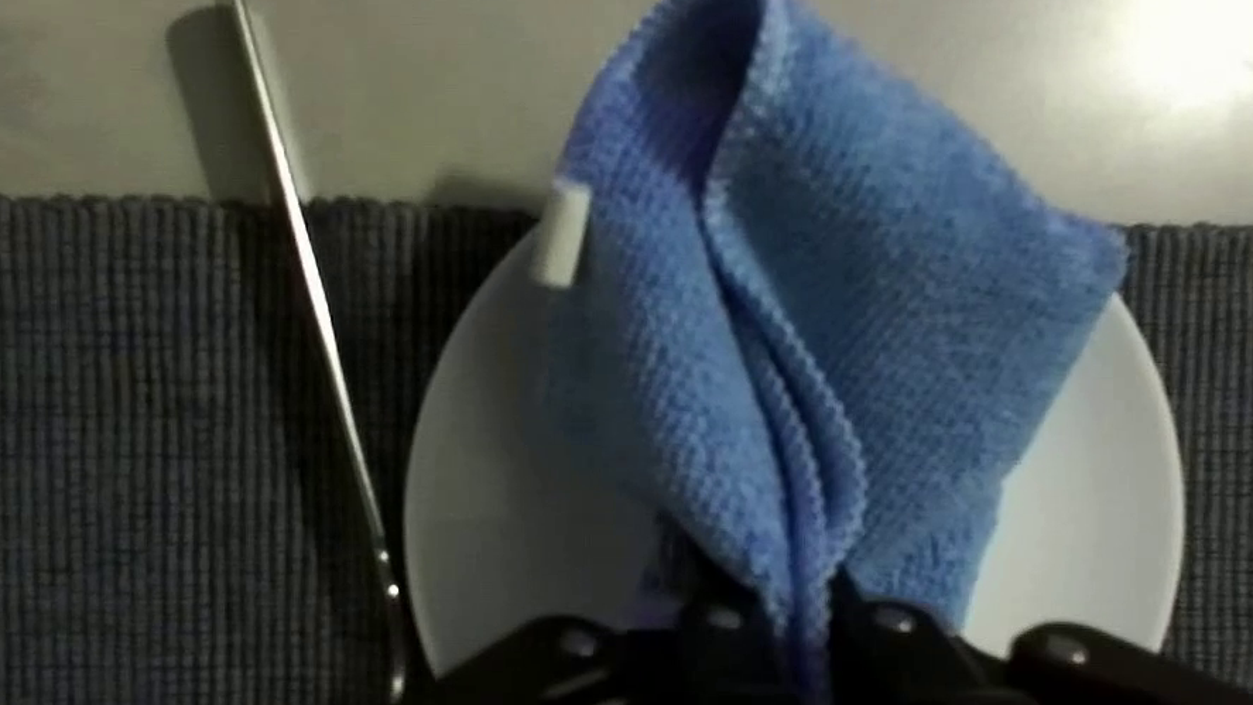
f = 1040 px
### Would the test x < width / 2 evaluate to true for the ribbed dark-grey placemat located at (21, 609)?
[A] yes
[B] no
[A]

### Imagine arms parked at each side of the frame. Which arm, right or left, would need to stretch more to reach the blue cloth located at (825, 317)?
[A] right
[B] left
[B]

